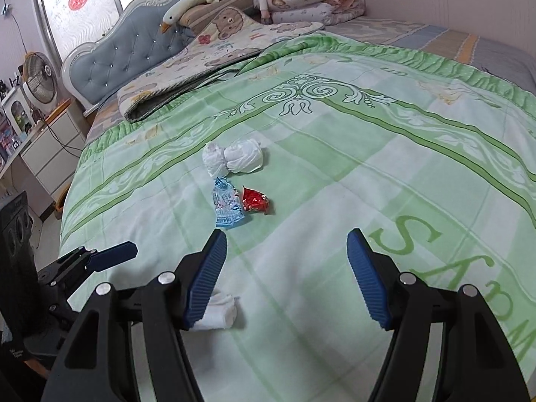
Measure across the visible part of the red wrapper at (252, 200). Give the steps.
Real span ≈ 3.0 cm
Edges: (242, 198), (269, 203)
Span in the image = √((269 - 242)² + (203 - 198)²) = 27 px
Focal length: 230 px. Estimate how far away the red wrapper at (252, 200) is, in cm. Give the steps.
Depth = focal length · real span / span in the image = 230 · 3.0 / 27 = 25.6 cm
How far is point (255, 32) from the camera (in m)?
1.097
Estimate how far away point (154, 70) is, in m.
1.119
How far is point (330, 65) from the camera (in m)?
0.550
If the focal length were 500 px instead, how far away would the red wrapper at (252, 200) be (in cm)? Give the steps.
Depth = focal length · real span / span in the image = 500 · 3.0 / 27 = 55.6 cm
